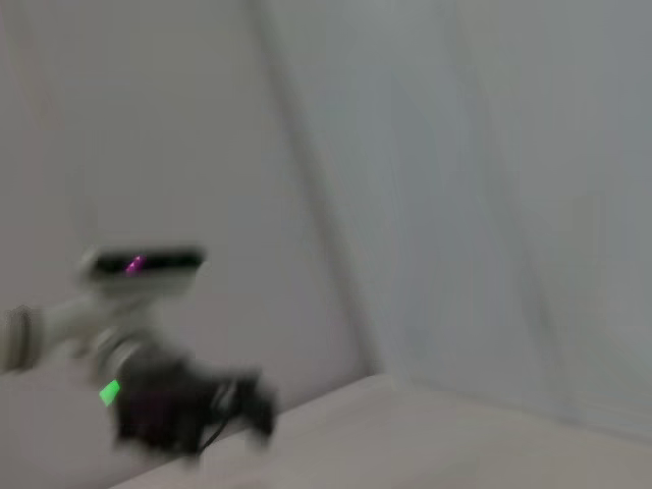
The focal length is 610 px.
**Guess how far the surface at (454, 93) is from the lens. Answer in a sentence.**
Seen from the camera, the surface at (454, 93) lies at a depth of 67 cm.

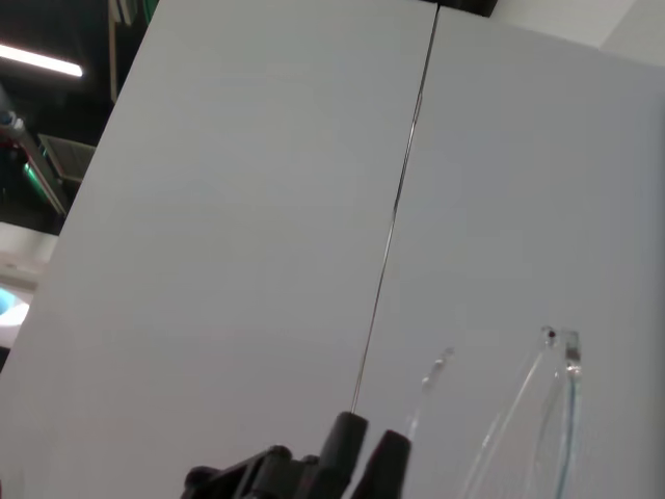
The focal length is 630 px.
**Guess how far the surface at (288, 35) is from the lens. Answer in a sentence.**
Seen from the camera, the surface at (288, 35) lies at a depth of 87 cm.

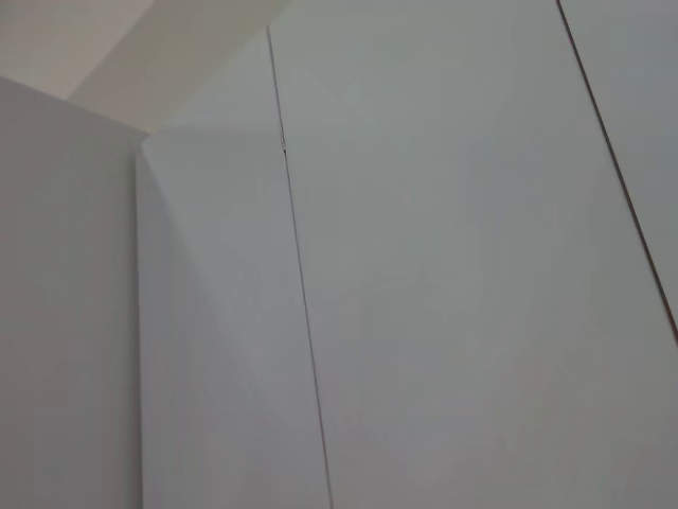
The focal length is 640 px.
**Guess how far the surface at (119, 346) is from the lens. Answer in a sentence.**
Seen from the camera, the surface at (119, 346) lies at a depth of 105 cm.

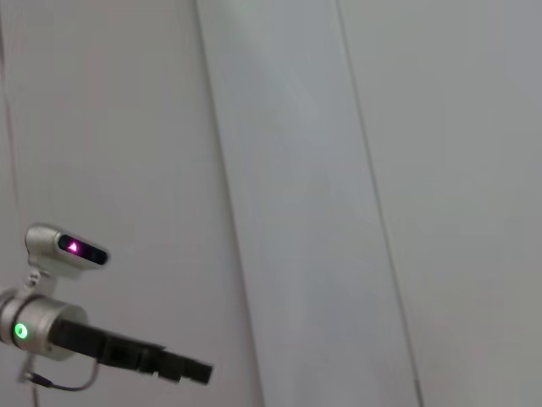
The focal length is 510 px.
**Guess how far the surface at (325, 149) is from the lens. Answer in a sentence.**
Seen from the camera, the surface at (325, 149) lies at a depth of 69 cm.

